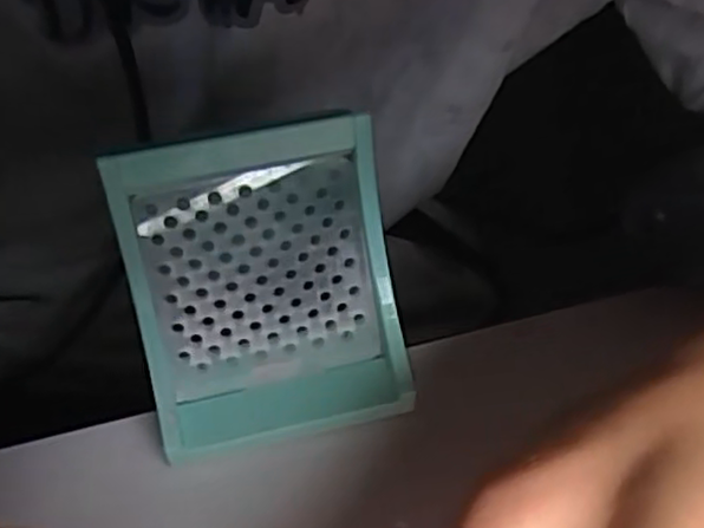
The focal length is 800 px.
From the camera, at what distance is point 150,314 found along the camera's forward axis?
231mm

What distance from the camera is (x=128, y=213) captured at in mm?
222

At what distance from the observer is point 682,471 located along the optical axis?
12.7 centimetres

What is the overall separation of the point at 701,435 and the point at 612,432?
1.4 centimetres

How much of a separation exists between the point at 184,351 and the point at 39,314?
256 millimetres

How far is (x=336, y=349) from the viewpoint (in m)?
0.25

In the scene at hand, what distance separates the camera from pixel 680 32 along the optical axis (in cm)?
34.1

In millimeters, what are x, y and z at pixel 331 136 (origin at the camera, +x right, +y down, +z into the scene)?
(-6, -36, 227)

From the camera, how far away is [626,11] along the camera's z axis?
0.38 m

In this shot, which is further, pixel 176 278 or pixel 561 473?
pixel 176 278

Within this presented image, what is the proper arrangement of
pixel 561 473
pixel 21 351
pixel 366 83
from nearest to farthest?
pixel 561 473 → pixel 366 83 → pixel 21 351

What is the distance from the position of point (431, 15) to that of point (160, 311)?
0.19 meters

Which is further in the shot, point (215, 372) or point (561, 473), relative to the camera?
point (215, 372)

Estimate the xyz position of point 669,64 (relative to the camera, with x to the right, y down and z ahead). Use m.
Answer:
(0.143, -0.090, 0.361)

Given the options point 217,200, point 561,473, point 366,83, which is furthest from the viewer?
point 366,83

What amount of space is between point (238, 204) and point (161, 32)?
0.13 m

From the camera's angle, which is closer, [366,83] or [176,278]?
[176,278]

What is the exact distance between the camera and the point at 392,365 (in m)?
0.24

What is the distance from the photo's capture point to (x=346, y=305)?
9.65 inches

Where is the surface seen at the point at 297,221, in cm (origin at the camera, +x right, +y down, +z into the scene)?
(-1.6, -1.3, 23.7)

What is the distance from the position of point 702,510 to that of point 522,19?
0.24 meters

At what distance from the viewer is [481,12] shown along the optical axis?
325 millimetres

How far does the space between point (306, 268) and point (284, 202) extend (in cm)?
2.1
